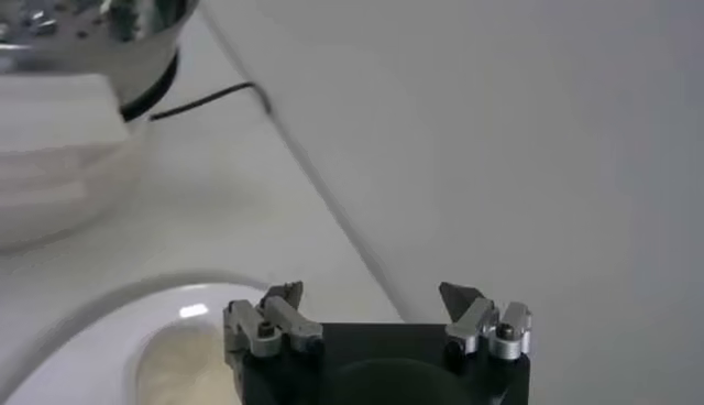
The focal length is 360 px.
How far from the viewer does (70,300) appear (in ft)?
0.980

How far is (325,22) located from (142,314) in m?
0.429

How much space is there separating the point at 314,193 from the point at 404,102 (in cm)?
18.2

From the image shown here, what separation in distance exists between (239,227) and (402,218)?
0.709 ft

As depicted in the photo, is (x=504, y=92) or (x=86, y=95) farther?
(x=504, y=92)

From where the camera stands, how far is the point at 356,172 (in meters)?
0.531

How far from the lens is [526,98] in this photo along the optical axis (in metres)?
0.375

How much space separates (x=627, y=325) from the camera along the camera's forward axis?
36.4cm

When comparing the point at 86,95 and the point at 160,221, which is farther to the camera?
the point at 160,221

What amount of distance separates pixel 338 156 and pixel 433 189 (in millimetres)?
161

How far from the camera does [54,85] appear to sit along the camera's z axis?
18.7cm

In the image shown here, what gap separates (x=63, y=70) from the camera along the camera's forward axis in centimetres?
19.3

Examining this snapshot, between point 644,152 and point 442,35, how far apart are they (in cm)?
23.6

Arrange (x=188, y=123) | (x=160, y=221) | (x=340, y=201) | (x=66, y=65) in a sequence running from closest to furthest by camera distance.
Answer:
(x=66, y=65) → (x=160, y=221) → (x=188, y=123) → (x=340, y=201)

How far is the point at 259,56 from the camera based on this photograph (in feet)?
1.982

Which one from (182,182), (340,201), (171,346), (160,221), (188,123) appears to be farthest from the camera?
(340,201)

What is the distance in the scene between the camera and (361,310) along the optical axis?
46.4 centimetres

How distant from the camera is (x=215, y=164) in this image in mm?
458

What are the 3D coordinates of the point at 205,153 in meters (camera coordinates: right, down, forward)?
(-0.193, -0.065, 0.459)

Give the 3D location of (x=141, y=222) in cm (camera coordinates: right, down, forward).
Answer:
(-22.0, 1.9, 36.6)

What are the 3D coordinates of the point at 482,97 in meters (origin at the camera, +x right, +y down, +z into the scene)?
(0.141, -0.119, 0.401)

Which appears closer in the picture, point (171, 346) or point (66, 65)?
point (66, 65)

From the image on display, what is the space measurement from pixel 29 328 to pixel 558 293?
49.2 centimetres
